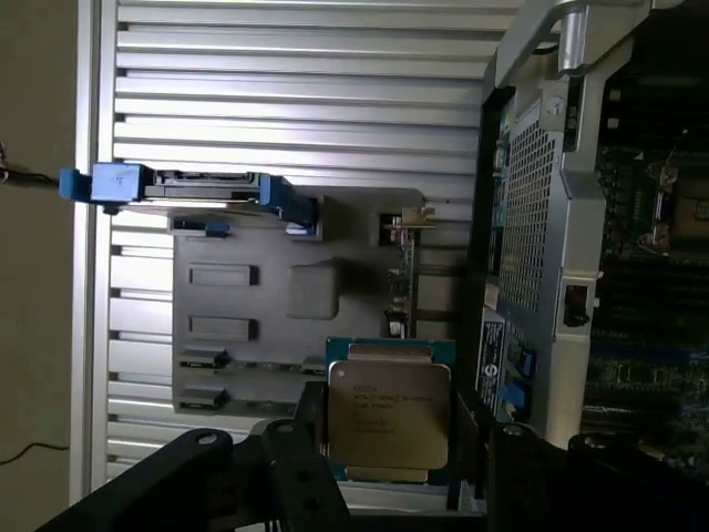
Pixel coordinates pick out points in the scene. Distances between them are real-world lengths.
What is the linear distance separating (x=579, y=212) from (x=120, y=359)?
39.2 centimetres

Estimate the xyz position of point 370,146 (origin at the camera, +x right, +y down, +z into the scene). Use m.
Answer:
(0.014, -0.106, 0.372)

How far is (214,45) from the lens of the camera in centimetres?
37.5

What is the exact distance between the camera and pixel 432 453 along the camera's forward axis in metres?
0.133

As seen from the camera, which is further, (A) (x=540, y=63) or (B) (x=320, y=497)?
(A) (x=540, y=63)

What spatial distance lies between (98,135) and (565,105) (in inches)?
15.13

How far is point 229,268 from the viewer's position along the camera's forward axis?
0.369 metres

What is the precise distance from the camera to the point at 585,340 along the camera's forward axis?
20.3 centimetres

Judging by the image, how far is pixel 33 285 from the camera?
128.8 cm

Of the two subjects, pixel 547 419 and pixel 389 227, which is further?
pixel 389 227

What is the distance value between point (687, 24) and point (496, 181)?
0.466 feet

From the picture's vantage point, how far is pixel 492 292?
32.8 centimetres

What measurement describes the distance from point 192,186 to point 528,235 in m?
0.190

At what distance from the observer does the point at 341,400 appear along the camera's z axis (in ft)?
0.446

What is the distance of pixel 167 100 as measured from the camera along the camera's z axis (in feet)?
1.251

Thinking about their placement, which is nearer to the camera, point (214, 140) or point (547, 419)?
point (547, 419)

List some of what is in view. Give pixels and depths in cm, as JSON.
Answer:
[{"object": "cpu", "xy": [388, 416], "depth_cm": 13.5}]

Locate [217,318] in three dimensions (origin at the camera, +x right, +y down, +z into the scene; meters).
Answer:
(-0.116, 0.040, 0.371)
